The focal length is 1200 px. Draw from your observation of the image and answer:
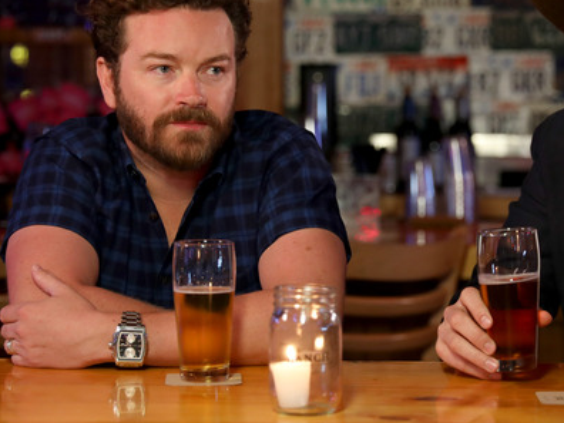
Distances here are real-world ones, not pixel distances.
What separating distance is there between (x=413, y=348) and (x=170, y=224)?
0.75m

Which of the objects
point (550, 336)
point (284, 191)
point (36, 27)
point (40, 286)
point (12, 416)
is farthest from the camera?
point (36, 27)

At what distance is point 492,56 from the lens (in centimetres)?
556

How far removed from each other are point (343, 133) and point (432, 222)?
1846 mm

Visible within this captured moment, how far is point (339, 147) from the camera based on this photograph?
5.67 meters

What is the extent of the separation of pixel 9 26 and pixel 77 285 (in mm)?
3478

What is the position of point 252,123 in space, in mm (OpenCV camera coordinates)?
(-55, -167, 2287)

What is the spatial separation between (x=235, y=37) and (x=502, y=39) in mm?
3621

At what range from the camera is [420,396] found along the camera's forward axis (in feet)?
4.89

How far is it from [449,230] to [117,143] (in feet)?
6.05

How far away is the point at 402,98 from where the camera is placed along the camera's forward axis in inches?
222

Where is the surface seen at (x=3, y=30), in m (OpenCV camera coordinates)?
(-1.17, -0.76, 5.18)

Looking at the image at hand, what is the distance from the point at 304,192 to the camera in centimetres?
208

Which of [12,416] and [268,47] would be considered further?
[268,47]

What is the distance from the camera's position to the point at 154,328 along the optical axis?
169 centimetres

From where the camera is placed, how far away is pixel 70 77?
5.33 m

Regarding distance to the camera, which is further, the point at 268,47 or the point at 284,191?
the point at 268,47

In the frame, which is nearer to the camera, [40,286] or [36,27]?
[40,286]

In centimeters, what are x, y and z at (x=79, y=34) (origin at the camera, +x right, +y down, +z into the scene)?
(-84, -74, 509)

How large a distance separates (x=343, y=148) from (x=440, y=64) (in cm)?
60

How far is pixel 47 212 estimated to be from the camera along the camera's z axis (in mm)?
2041

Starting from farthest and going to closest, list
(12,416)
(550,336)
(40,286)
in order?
(550,336)
(40,286)
(12,416)

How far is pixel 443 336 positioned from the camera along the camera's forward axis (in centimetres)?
163
